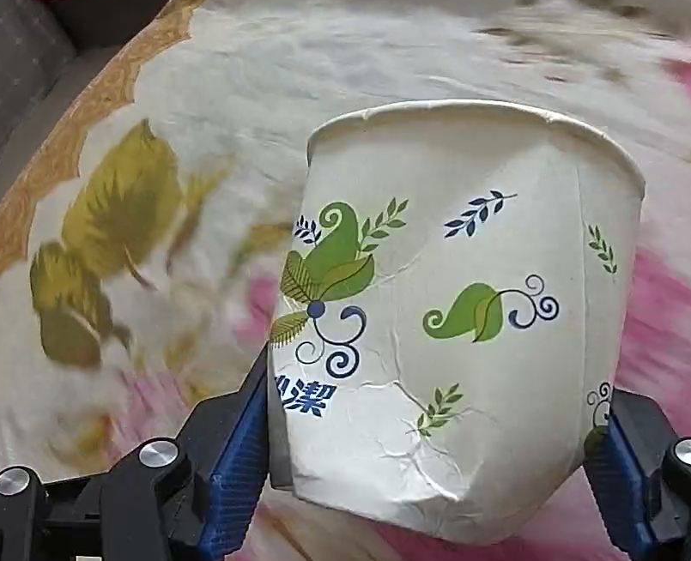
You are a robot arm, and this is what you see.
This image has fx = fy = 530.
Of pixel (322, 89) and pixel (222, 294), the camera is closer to pixel (222, 294).
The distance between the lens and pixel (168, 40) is 343 millimeters.
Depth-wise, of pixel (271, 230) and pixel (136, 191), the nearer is pixel (271, 230).
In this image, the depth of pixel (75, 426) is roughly 209 millimeters.
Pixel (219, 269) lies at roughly 213 millimeters from the camera.
